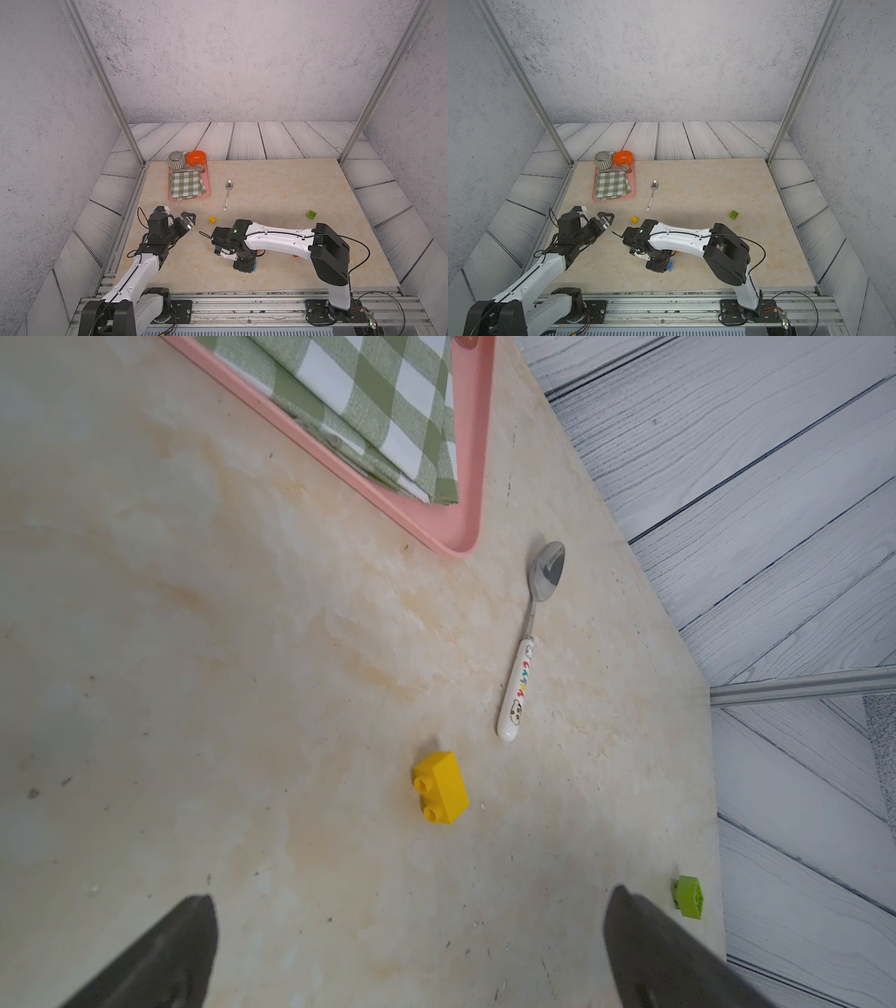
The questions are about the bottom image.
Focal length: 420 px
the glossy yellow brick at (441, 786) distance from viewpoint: 22 centimeters
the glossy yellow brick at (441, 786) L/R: Right
